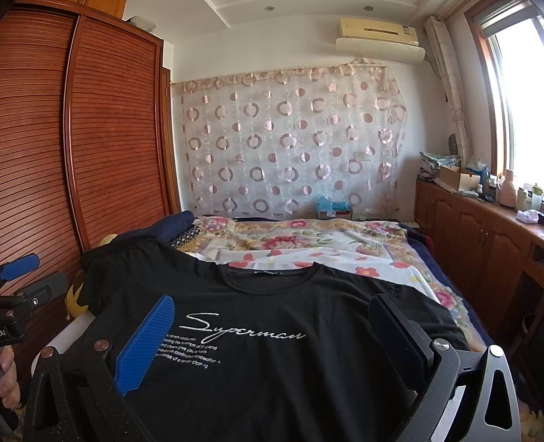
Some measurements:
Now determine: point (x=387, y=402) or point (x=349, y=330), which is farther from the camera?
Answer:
point (x=349, y=330)
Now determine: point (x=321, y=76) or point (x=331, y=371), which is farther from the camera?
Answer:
point (x=321, y=76)
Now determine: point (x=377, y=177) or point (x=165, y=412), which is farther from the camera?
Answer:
point (x=377, y=177)
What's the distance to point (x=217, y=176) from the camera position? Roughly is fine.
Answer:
around 220 cm
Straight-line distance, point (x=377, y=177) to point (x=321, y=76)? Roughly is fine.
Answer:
around 104 cm
